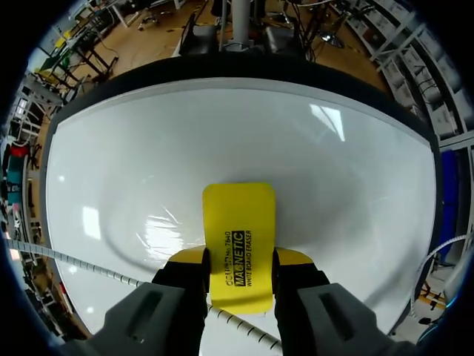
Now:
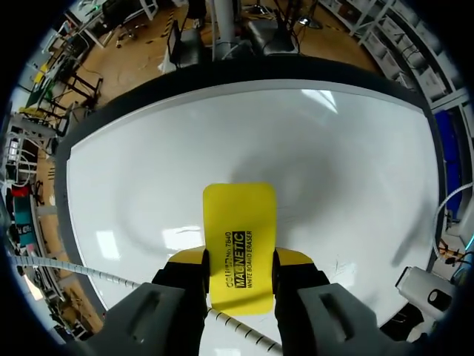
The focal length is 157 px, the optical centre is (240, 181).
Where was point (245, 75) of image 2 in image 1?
[202, 71]
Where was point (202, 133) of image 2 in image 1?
[139, 131]
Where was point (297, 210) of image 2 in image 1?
hidden
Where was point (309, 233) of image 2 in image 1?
hidden
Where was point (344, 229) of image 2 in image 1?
hidden
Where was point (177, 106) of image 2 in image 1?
[130, 101]
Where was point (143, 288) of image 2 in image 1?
on the gripper
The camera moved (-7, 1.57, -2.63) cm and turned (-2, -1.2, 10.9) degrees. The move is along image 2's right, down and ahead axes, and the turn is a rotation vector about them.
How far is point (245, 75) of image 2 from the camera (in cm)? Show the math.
In image 1: (202, 71)
Lens distortion: too large to triangulate
Estimated depth ≈ 16.4 cm
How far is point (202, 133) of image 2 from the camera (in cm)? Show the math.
In image 1: (139, 131)
Lens distortion: too large to triangulate
Estimated depth ≈ 15.9 cm
